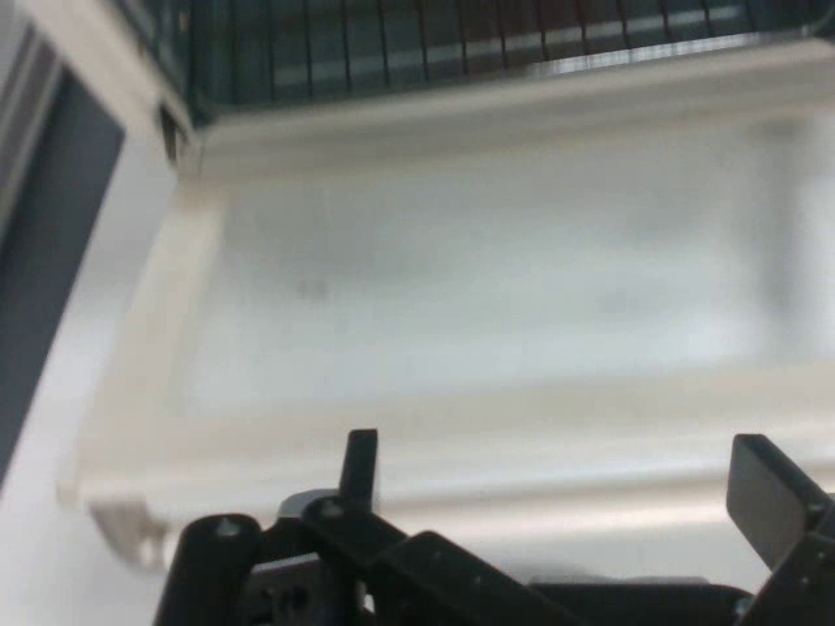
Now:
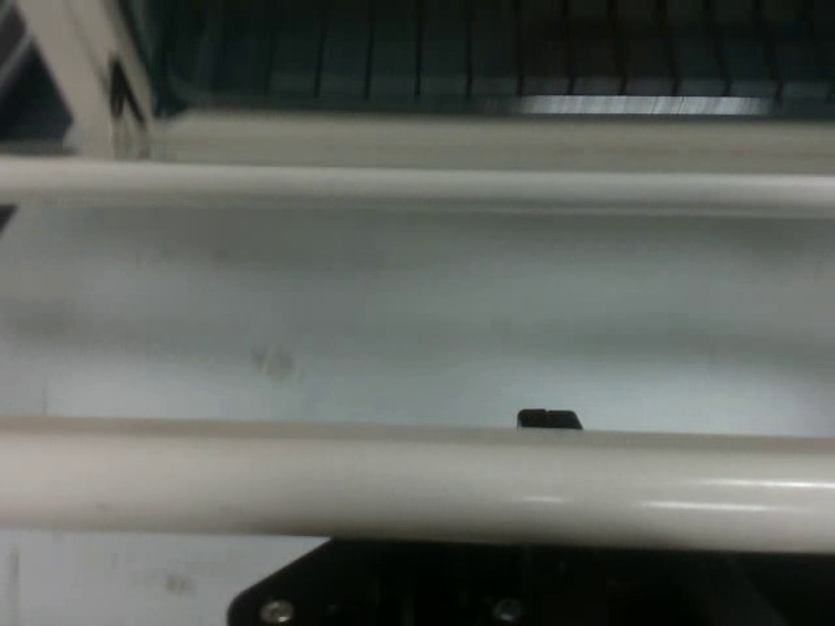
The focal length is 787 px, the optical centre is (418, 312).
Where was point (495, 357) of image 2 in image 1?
[473, 261]
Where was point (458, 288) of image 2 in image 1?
[440, 213]
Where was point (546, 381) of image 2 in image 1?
[512, 274]
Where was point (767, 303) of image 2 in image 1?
[674, 188]
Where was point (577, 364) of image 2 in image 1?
[534, 257]
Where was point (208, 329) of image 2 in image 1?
[262, 270]
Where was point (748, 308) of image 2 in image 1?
[659, 195]
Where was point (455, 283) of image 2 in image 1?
[438, 209]
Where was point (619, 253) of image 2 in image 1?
[559, 166]
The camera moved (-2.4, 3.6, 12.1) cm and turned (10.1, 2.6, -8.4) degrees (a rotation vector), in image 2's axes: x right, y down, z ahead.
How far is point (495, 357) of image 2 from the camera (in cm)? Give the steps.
In image 1: (473, 261)
Lens distortion: small
Without the rotation = (473, 261) rotated by (-10.1, -2.6, 8.4) degrees = (434, 406)
Parallax in x = 434 - 495 = -61 px
Pixels from centre = 434 - 418 = 16 px
Depth = (focal length × move right - pixels from centre × move ahead) / parallax = (787 × (-2.4) - 16 × 12.1) / (-61) = (-1888.8 - 193.6) / (-61) = -2082.4 / (-61) = 34.1 cm
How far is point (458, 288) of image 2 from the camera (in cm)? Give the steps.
In image 1: (440, 213)
Lens distortion: small
Without the rotation = (440, 213) rotated by (-10.1, -2.6, 8.4) degrees = (408, 353)
Parallax in y = 353 - 288 = 65 px
Pixels from centre = 353 - 312 = 41 px
Depth = (focal length × move down - pixels from centre × move ahead) / parallax = (787 × 3.6 - 41 × 12.1) / 65 = (2833.2 - 496.1) / 65 = 2337.1 / 65 = 36.0 cm
